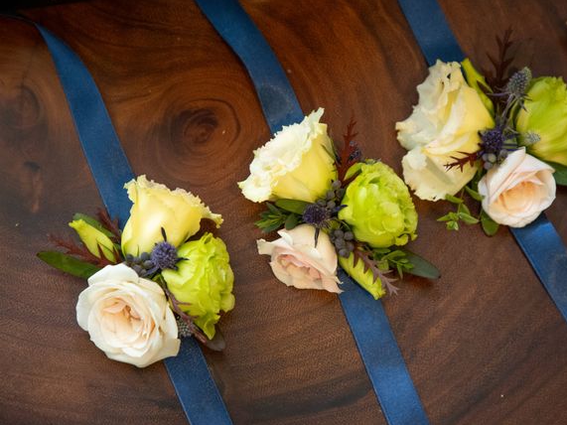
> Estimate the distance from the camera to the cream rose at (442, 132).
~0.564 metres
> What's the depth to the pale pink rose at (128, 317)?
~0.530 metres
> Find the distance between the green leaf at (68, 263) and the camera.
~0.543 metres
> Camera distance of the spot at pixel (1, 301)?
~0.548 metres
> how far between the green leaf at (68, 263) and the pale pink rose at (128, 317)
~0.041 metres
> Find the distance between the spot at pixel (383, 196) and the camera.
~0.535 metres
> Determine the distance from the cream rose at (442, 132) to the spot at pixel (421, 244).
~0.057 metres
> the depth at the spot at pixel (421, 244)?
~0.575 metres
